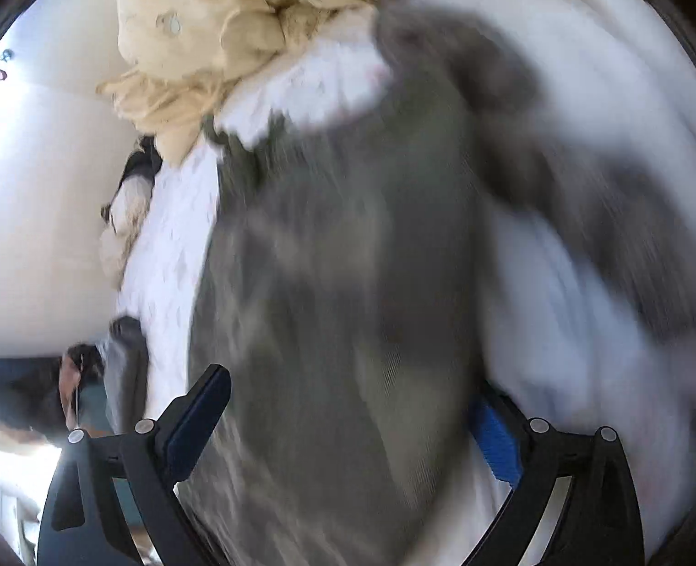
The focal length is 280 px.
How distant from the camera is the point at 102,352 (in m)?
0.971

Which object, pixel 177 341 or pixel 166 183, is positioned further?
pixel 166 183

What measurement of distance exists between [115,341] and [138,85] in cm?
52.9

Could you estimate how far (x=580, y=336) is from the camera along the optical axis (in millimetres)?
76

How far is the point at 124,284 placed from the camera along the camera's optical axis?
0.949 m

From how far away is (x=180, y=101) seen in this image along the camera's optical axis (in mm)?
385

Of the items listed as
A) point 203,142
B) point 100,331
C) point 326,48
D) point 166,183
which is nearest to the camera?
point 326,48

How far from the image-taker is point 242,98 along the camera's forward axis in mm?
338

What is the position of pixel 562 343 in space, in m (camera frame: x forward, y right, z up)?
(0.081, 0.080, -0.022)

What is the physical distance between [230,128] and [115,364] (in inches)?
20.73

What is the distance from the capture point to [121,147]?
1.089m

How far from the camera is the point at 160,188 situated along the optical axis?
0.705 metres

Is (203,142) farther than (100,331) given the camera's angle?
No

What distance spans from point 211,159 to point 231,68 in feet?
0.505

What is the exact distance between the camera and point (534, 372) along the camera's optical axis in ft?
0.284

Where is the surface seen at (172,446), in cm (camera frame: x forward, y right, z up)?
(5.8, -4.9, -4.6)

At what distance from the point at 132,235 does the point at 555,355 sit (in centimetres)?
122.8

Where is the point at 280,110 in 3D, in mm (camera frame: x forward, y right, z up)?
(240, -67, 173)

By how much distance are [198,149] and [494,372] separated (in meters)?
0.570

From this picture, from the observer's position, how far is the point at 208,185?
1.193 feet

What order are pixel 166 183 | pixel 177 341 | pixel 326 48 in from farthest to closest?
pixel 166 183 → pixel 177 341 → pixel 326 48

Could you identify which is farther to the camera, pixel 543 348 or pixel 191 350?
pixel 191 350

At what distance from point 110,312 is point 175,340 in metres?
1.361
